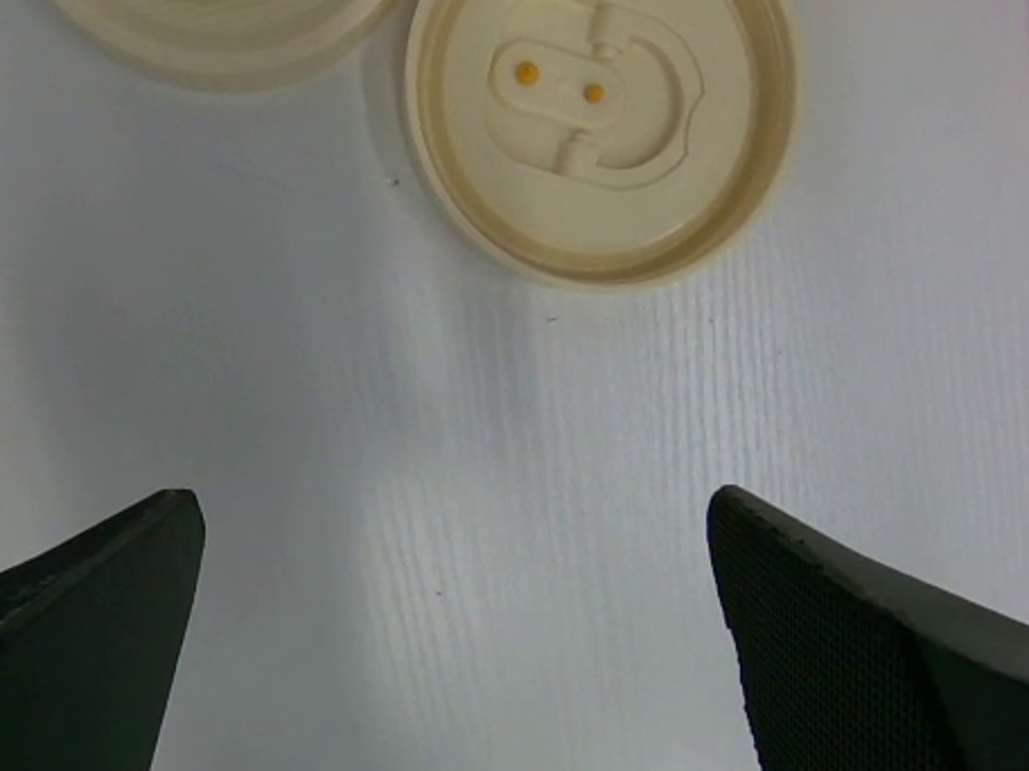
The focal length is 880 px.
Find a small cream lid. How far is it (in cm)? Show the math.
Pixel: (601, 100)
Edges: (407, 81), (795, 81)
Size in the image = 795 - 407 = 388 px
Real size: about 11.5 cm
Distance from the camera = focal length * real size / size in the image = 880 * 11.5 / 388 = 26.1 cm
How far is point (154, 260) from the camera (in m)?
0.252
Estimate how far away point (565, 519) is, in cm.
27.9
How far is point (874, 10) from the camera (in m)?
0.272
